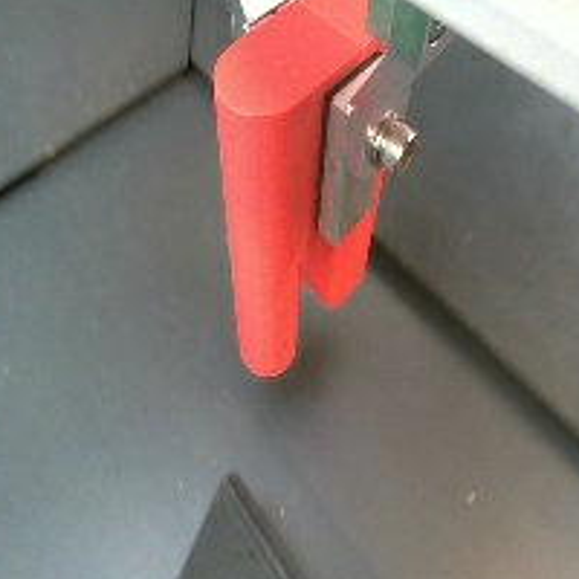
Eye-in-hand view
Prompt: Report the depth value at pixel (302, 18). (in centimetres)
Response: 12.2

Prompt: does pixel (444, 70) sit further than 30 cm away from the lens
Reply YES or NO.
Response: NO

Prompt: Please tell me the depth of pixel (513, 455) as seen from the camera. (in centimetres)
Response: 19.9

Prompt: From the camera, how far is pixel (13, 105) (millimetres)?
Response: 262

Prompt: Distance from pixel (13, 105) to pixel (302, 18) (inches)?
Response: 8.7

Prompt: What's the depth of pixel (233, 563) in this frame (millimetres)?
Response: 154

